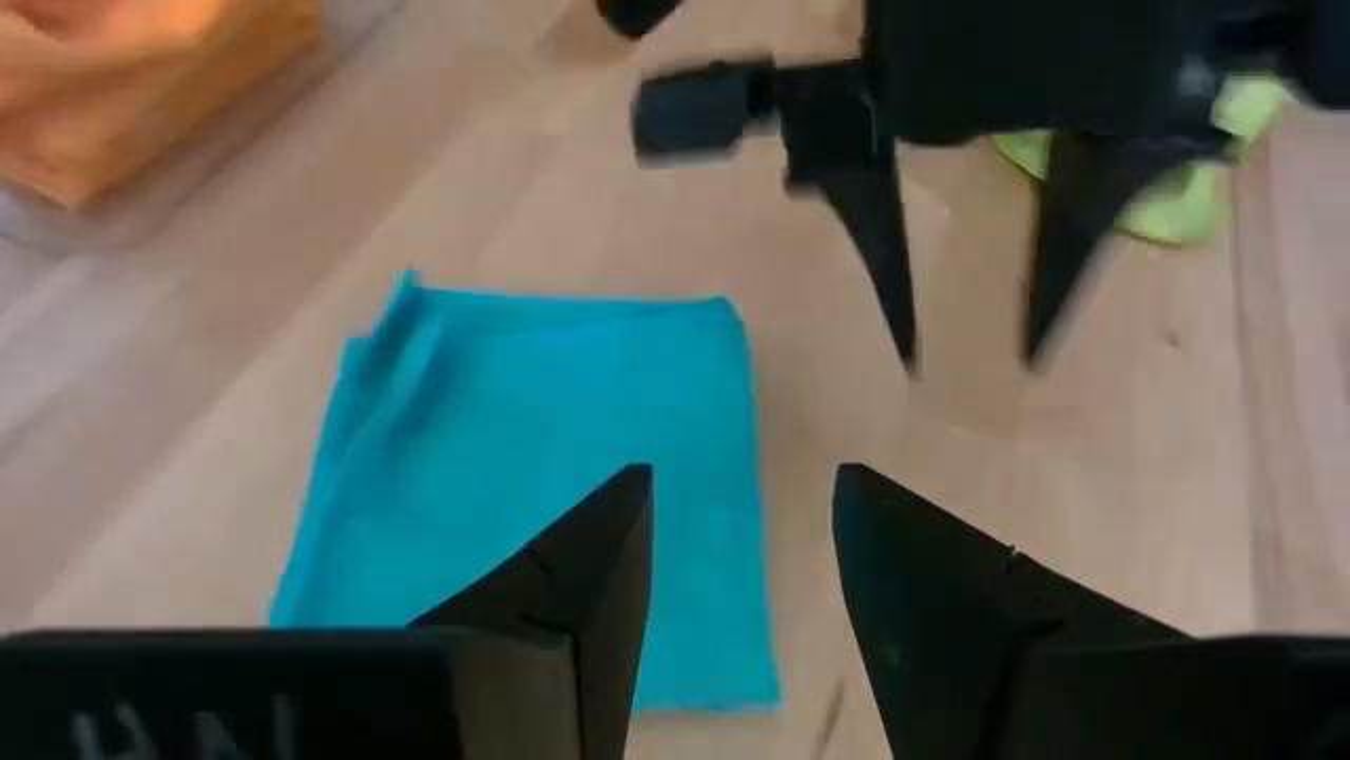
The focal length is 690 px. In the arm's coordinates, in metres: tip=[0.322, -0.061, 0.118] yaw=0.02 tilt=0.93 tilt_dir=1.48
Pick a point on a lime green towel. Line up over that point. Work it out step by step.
Lime green towel: at (1173, 214)
Where the gripper would land: (656, 667)
Error right in the picture ≈ 0.254 m
Error up in the picture ≈ 0.214 m
Picture right, in the arm's axes = (cos(yaw), sin(yaw)) = (cos(0.02), sin(0.02)) = (1.000, 0.020)
Picture up, in the arm's axes = (-sin(yaw), cos(yaw)) = (-0.020, 1.000)
Move = error right × picture right + error up × picture up = 0.254 × (1.000, 0.020) + 0.214 × (-0.020, 1.000) = (0.250, 0.219) m
Goal = tip + move = (0.322, -0.061) + (0.250, 0.219) = (0.572, 0.158) m
Distance to move = √(0.250² + 0.219²) = 0.332 m
Lined up to begin with (within 0.02 m)? 0.332 ≥ 0.02, so no
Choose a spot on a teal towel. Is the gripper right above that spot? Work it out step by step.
Teal towel: at (509, 393)
Where the gripper would land: (656, 667)
Error right in the picture ≈ -0.058 m
Error up in the picture ≈ 0.097 m
Picture right, in the arm's axes = (cos(yaw), sin(yaw)) = (cos(0.02), sin(0.02)) = (1.000, 0.020)
Picture up, in the arm's axes = (-sin(yaw), cos(yaw)) = (-0.020, 1.000)
Move = error right × picture right + error up × picture up = -0.058 × (1.000, 0.020) + 0.097 × (-0.020, 1.000) = (-0.060, 0.096) m
Goal = tip + move = (0.322, -0.061) + (-0.060, 0.096) = (0.262, 0.035) m
Distance to move = √((-0.060)² + 0.096²) = 0.113 m
Lined up (within 0.02 m)? 0.113 ≥ 0.02, so no
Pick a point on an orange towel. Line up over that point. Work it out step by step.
Orange towel: at (119, 66)
Where the gripper would land: (656, 667)
Error right in the picture ≈ -0.214 m
Error up in the picture ≈ 0.198 m
Picture right, in the arm's axes = (cos(yaw), sin(yaw)) = (cos(0.02), sin(0.02)) = (1.000, 0.020)
Picture up, in the arm's axes = (-sin(yaw), cos(yaw)) = (-0.020, 1.000)
Move = error right × picture right + error up × picture up = -0.214 × (1.000, 0.020) + 0.198 × (-0.020, 1.000) = (-0.218, 0.194) m
Goal = tip + move = (0.322, -0.061) + (-0.218, 0.194) = (0.104, 0.133) m
Distance to move = √((-0.218)² + 0.194²) = 0.292 m
Lined up to begin with (within 0.02 m)? 0.292 ≥ 0.02, so no
